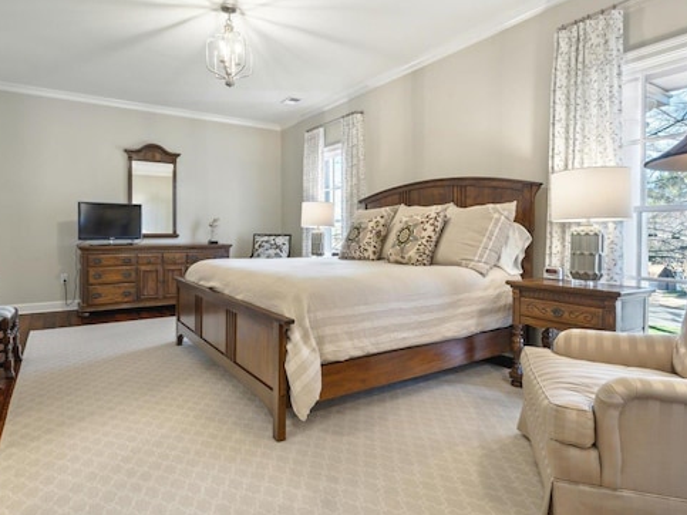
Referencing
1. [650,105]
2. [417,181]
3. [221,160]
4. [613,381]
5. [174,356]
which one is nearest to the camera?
[613,381]

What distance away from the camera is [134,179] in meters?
5.73

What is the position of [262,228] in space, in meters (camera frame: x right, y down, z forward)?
(-1.38, -0.50, 6.93)

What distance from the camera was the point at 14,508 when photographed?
1.52 metres

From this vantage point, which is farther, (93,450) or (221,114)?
(221,114)

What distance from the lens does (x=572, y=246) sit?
2.77 m

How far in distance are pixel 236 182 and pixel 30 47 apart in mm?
3204

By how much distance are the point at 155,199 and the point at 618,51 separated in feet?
18.2

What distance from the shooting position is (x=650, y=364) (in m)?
1.91

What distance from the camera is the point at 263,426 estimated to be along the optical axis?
2.26 m

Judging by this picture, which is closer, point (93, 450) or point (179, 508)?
point (179, 508)

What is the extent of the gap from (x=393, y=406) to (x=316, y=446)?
0.67 meters

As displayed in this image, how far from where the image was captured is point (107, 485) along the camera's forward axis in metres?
1.69

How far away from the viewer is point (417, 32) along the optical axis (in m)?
3.70

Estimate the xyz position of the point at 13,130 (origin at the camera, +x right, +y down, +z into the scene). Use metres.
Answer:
(-4.14, -1.60, 4.93)

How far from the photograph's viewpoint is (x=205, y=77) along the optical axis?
4678mm

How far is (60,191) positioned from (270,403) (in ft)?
16.0

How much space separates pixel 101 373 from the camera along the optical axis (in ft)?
9.85

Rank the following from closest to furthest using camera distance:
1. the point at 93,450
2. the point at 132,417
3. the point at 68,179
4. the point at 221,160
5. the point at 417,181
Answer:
the point at 93,450, the point at 132,417, the point at 417,181, the point at 68,179, the point at 221,160

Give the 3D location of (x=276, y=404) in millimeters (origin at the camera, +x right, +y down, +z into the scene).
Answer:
(-341, 736, 2097)

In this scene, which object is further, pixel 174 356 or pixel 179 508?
pixel 174 356

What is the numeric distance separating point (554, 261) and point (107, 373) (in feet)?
11.2

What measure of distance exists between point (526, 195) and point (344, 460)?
2472 millimetres
